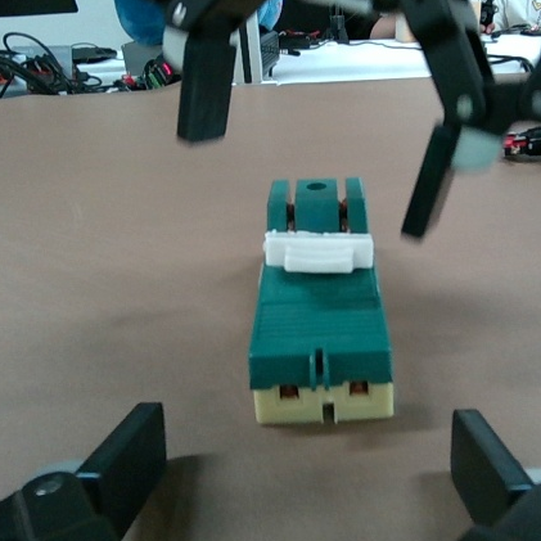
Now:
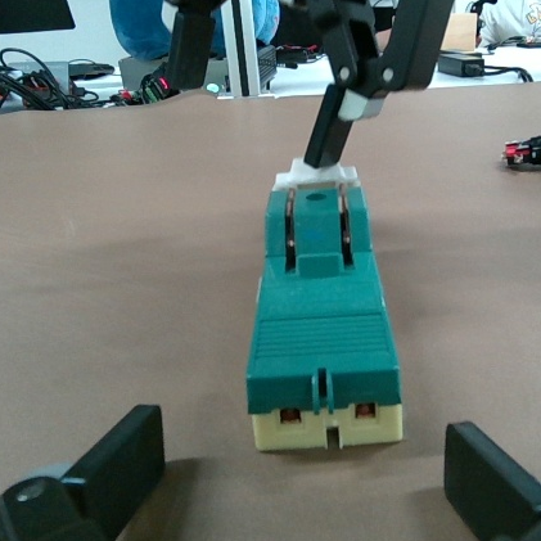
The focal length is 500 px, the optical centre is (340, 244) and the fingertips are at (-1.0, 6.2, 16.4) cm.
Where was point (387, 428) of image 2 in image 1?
[379, 405]
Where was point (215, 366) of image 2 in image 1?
[219, 347]
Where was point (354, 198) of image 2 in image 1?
[352, 187]
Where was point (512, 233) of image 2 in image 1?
[505, 222]
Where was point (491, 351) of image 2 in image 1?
[479, 335]
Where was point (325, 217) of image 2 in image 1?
[325, 206]
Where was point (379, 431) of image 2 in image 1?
[372, 407]
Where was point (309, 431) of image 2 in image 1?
[307, 406]
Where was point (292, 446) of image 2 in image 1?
[290, 420]
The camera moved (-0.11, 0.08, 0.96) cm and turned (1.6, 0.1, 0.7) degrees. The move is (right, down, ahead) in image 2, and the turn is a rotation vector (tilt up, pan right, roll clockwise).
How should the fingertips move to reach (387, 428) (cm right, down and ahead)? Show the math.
In image 1: (379, 405)
Lens distortion: small
With the camera's turn undone = (379, 405) rotated by (-1.6, -0.1, -0.7) degrees = (381, 420)
Parallax in y = 420 - 428 = -8 px, too small to triangulate
Depth by eye ≈ 14.5 cm
Right of the camera = (x - centre x) * depth / focal length = (387 - 340) * 14.5 / 500 = 1.4 cm
Down from the camera = (y - centre y) * depth / focal length = (428 - 244) * 14.5 / 500 = 5.3 cm
Offset = (right, down, depth) - fingertips = (1.4, 5.3, 14.5) - (-1.0, 6.2, 16.4) = (2.4, -0.9, -1.9) cm
Between the fingers? maybe
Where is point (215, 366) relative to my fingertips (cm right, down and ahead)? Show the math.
In image 1: (219, 347)
Lens distortion: small
With the camera's turn undone = (219, 347) rotated by (-1.6, -0.1, -0.7) degrees = (219, 363)
Parallax in x = 219 - 215 = 4 px, too small to triangulate
Depth by eye ≈ 18.3 cm
Right of the camera = (x - centre x) * depth / focal length = (215 - 340) * 18.3 / 500 = -4.6 cm
Down from the camera = (y - centre y) * depth / focal length = (366 - 244) * 18.3 / 500 = 4.5 cm
Offset = (right, down, depth) - fingertips = (-4.6, 4.5, 18.3) - (-1.0, 6.2, 16.4) = (-3.6, -1.7, 1.9) cm
Between the fingers? no
